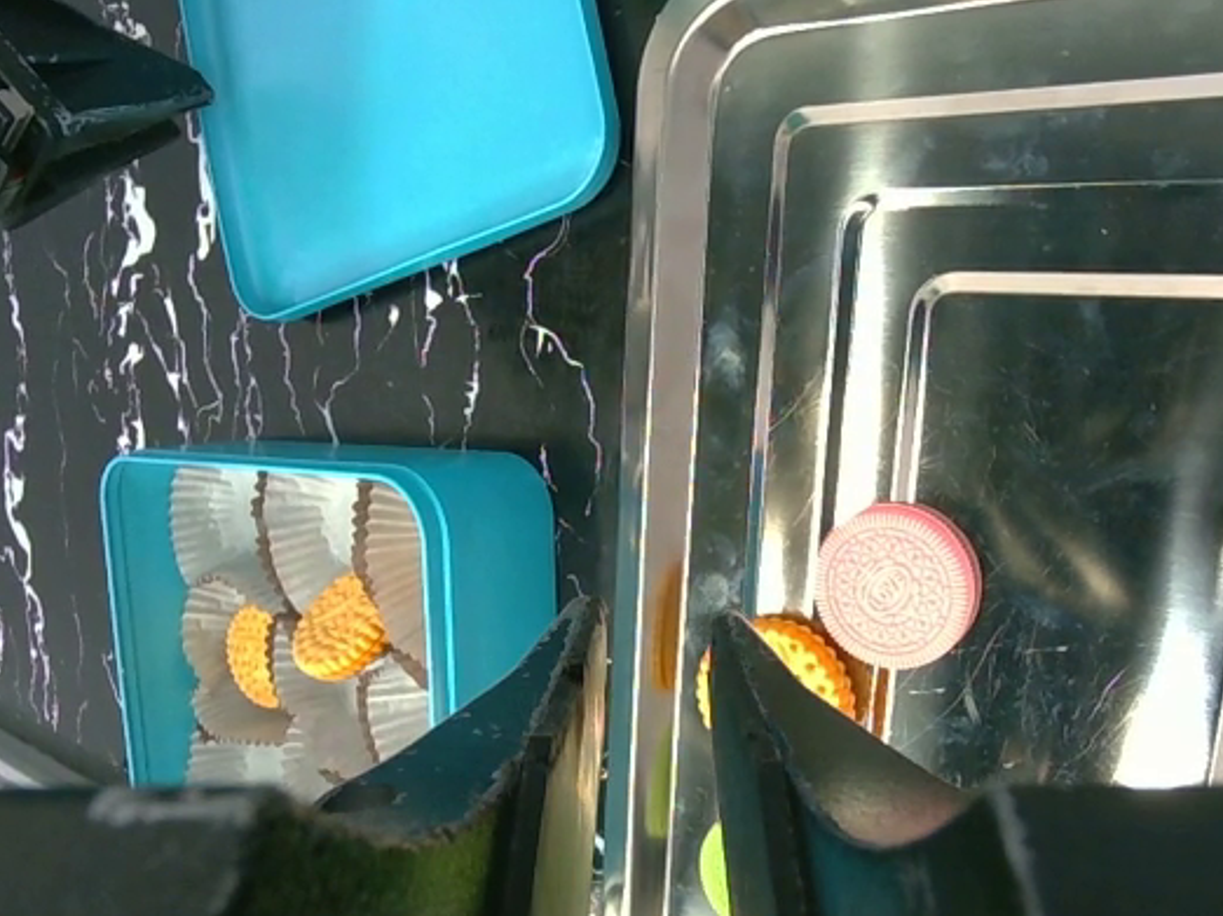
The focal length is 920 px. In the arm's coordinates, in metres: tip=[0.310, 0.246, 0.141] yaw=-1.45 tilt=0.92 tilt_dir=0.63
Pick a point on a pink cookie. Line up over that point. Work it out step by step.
Pink cookie: at (898, 589)
Where the gripper would land: (892, 542)
Gap right in the picture ≈ 0.001 m
Gap up in the picture ≈ -0.013 m
Picture right, in the arm's axes = (cos(yaw), sin(yaw)) = (cos(-1.45), sin(-1.45)) = (0.121, -0.993)
Picture up, in the arm's axes = (-sin(yaw), cos(yaw)) = (0.993, 0.121)
Move = gap right × picture right + gap up × picture up = 0.001 × (0.121, -0.993) + (-0.013) × (0.993, 0.121) = (-0.013, -0.003) m
New position = tip + move = (0.310, 0.246) + (-0.013, -0.003) = (0.297, 0.243) m
Length of the move = √((-0.013)² + (-0.003)²) = 0.013 m
Lined up before moving (within 0.02 m)? 0.013 < 0.02, so yes
